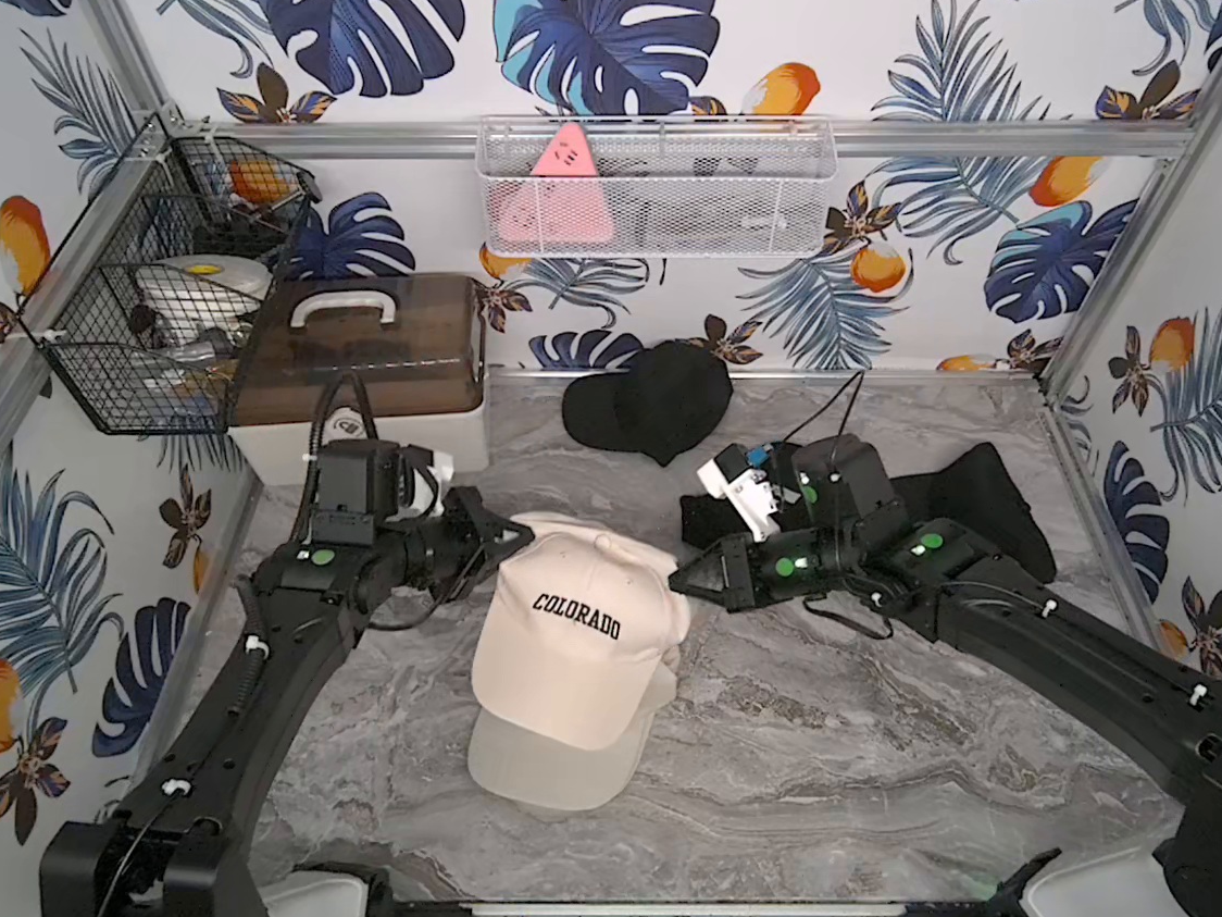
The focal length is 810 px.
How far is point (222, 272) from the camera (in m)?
0.870
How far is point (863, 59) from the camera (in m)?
0.898
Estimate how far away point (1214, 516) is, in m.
0.917
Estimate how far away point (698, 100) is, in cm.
93.1
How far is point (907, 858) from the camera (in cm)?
81.9
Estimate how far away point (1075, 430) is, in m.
1.230
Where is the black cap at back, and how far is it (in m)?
(681, 387), 1.190 m
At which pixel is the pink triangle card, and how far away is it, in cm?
(561, 202), 90.5 cm
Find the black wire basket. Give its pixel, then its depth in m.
(152, 324), 0.853 m
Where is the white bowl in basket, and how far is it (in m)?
(214, 301), 0.818 m
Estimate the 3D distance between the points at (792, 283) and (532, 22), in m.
0.486
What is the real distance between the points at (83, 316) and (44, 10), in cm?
29.7
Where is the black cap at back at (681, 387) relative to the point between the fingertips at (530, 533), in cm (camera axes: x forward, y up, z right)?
38.3, 18.3, 17.6
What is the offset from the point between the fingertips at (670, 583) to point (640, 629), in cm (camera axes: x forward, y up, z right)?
-1.5, -4.0, -2.8
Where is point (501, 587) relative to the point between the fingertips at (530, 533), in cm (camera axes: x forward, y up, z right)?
-2.6, -5.0, -2.4
